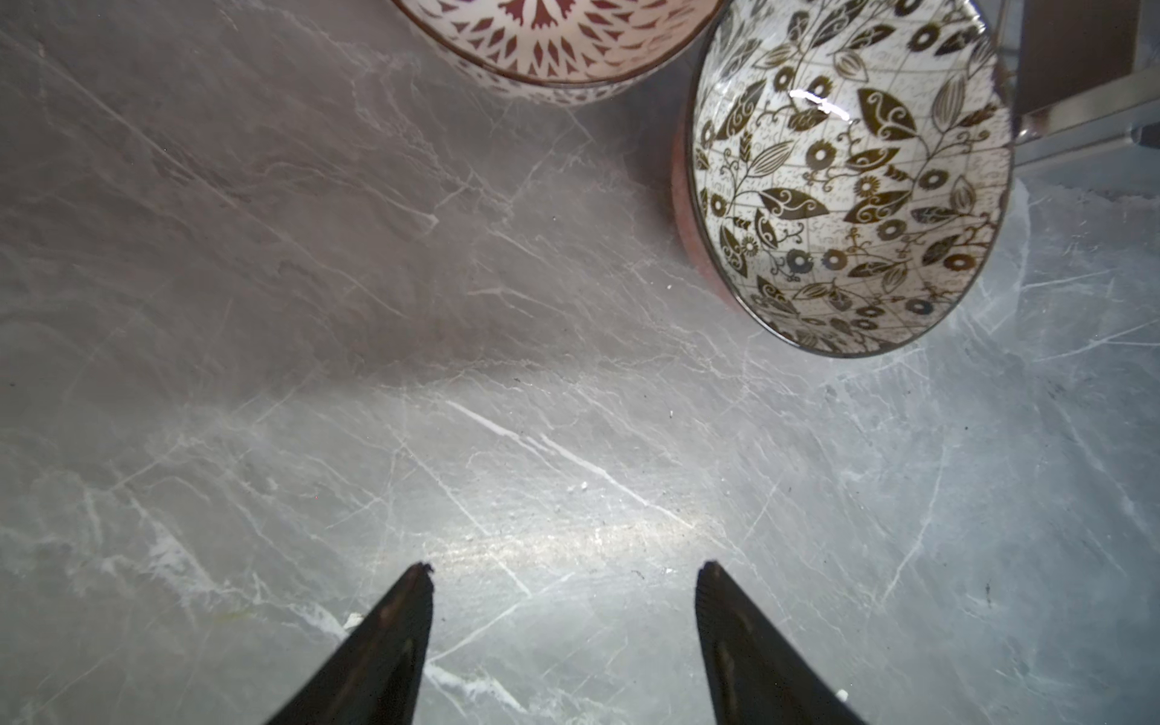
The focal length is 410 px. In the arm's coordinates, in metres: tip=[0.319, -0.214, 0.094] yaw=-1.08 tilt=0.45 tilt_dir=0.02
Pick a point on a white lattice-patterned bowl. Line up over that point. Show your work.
White lattice-patterned bowl: at (553, 51)
Where the gripper would land: (527, 471)
Offset right in the picture ≈ 0.007 m
Offset up in the picture ≈ 0.147 m
Picture right, in the arm's axes = (cos(yaw), sin(yaw)) = (cos(-1.08), sin(-1.08)) = (0.471, -0.882)
Picture up, in the arm's axes = (-sin(yaw), cos(yaw)) = (0.882, 0.471)
Move = offset right × picture right + offset up × picture up = 0.007 × (0.471, -0.882) + 0.147 × (0.882, 0.471) = (0.133, 0.063) m
Target = tip + move = (0.319, -0.214) + (0.133, 0.063) = (0.452, -0.151) m
Length of the move = √(0.133² + 0.063²) = 0.147 m
Lined up before the move (within 0.02 m)? 0.147 ≥ 0.02, so no
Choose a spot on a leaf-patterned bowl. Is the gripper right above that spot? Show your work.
Leaf-patterned bowl: at (847, 139)
Where the gripper would land: (527, 471)
Offset right in the picture ≈ 0.128 m
Offset up in the picture ≈ 0.128 m
Picture right, in the arm's axes = (cos(yaw), sin(yaw)) = (cos(-1.08), sin(-1.08)) = (0.471, -0.882)
Picture up, in the arm's axes = (-sin(yaw), cos(yaw)) = (0.882, 0.471)
Move = offset right × picture right + offset up × picture up = 0.128 × (0.471, -0.882) + 0.128 × (0.882, 0.471) = (0.173, -0.053) m
Target = tip + move = (0.319, -0.214) + (0.173, -0.053) = (0.492, -0.267) m
Length of the move = √(0.173² + (-0.053)²) = 0.181 m
Lined up (within 0.02 m)? 0.181 ≥ 0.02, so no
